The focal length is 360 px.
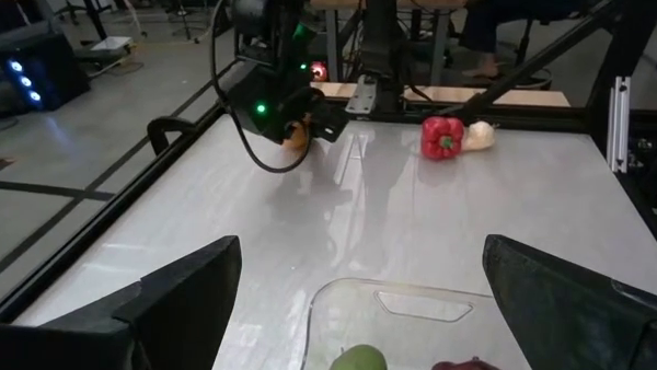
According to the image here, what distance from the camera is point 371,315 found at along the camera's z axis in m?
0.301

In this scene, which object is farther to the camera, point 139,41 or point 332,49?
point 139,41

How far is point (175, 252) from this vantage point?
0.463 meters

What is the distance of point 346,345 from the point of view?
0.309 metres

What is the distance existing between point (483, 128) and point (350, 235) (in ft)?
1.003

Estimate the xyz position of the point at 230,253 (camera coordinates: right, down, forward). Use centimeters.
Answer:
(-2.7, 1.9, 9.6)

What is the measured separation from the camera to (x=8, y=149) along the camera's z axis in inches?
100.71

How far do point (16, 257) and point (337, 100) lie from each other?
1.845m

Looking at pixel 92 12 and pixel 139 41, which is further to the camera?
pixel 139 41

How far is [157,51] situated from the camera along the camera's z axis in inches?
166.04

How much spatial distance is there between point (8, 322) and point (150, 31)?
563.6cm

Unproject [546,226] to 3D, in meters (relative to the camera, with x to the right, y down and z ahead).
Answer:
(0.286, 0.054, 0.459)

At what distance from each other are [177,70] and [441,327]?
12.874 feet

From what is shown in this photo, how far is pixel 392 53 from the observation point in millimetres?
612

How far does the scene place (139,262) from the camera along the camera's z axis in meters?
0.452

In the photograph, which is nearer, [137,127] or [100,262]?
[100,262]

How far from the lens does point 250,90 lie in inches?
16.74

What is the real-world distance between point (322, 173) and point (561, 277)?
0.512 m

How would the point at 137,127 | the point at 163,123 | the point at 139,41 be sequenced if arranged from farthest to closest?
the point at 139,41 > the point at 137,127 > the point at 163,123

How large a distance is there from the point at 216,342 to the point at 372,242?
0.379 meters

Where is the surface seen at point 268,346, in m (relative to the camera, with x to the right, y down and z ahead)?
(-0.060, 0.163, 0.353)

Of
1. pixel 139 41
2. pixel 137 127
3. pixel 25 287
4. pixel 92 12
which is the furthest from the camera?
pixel 139 41

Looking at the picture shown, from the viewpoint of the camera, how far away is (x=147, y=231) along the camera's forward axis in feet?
1.629
